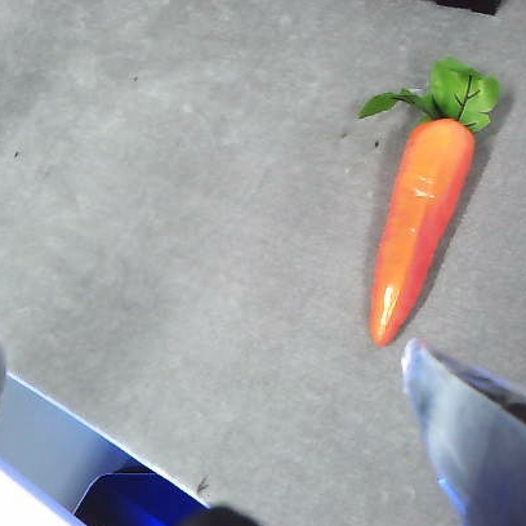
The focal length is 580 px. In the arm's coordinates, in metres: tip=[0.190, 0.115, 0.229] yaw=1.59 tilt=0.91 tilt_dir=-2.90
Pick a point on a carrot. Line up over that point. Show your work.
Carrot: pixel (462, 97)
Spot straight below the gripper: (315, 482)
Offset right in the image ≈ 0.112 m
Offset up in the image ≈ 0.213 m
Image right, in the arm's axes = (cos(yaw), sin(yaw)) = (cos(1.59), sin(1.59)) = (-0.019, 1.000)
Image up, in the arm's axes = (-sin(yaw), cos(yaw)) = (-1.000, -0.019)
Move = offset right × image right + offset up × image up = 0.112 × (-0.019, 1.000) + 0.213 × (-1.000, -0.019) = (-0.215, 0.108) m
Goal = tip + move = (0.190, 0.115) + (-0.215, 0.108) = (-0.025, 0.223) m
Distance to move = √((-0.215)² + 0.108²) = 0.241 m
Lined up to begin with (within 0.02 m)? 0.241 ≥ 0.02, so no
